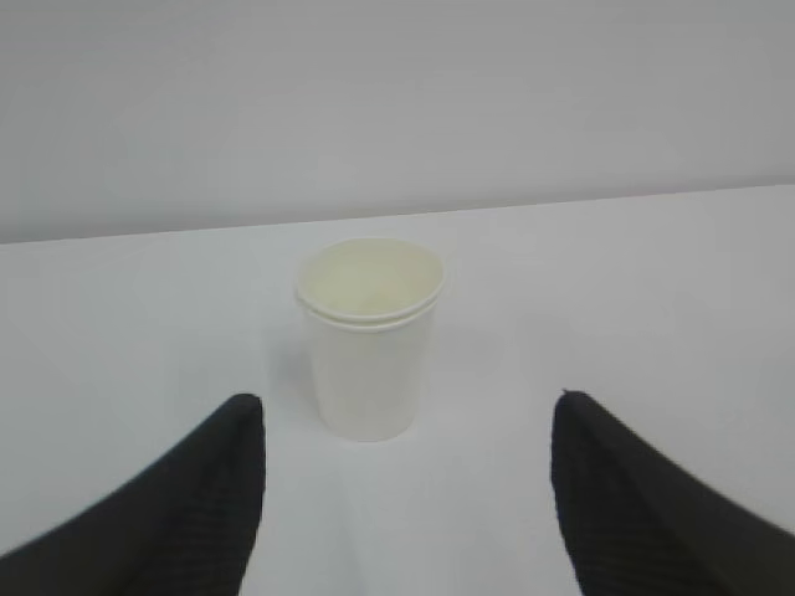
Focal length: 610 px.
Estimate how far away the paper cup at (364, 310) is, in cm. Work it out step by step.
True span ≈ 10.1 cm
Endpoints: (339, 433), (379, 238)
Apparent span = sqrt((379 - 339)^2 + (433 - 238)^2) = 199 px
Depth = focal length * true span / apparent span = 610 * 10.1 / 199 = 31.0 cm
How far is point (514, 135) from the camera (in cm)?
53.4
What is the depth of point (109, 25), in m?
0.415
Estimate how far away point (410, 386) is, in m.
0.301
